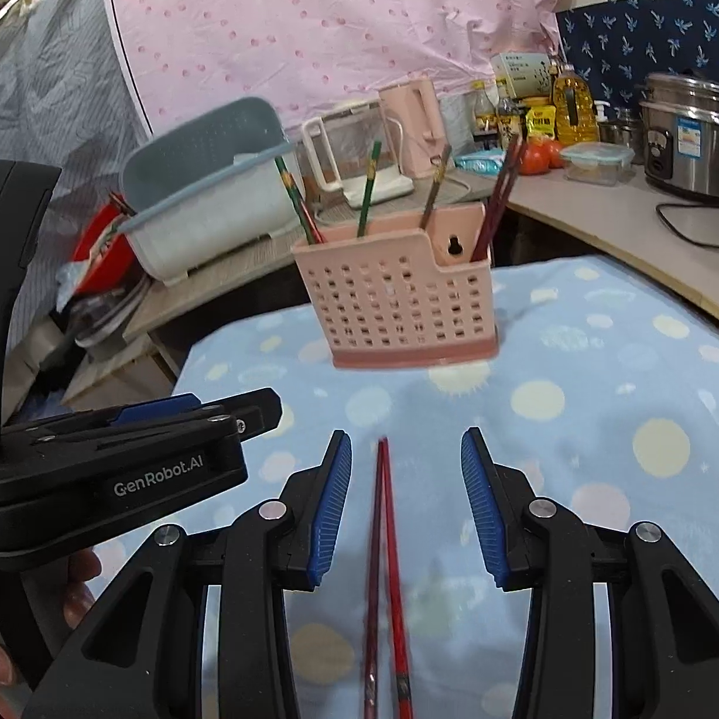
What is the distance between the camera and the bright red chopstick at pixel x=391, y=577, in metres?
0.213 metres
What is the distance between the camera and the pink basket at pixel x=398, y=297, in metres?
0.337 metres
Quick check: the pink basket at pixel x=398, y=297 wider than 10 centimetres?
yes
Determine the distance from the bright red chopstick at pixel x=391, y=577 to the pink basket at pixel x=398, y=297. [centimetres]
23.9 centimetres
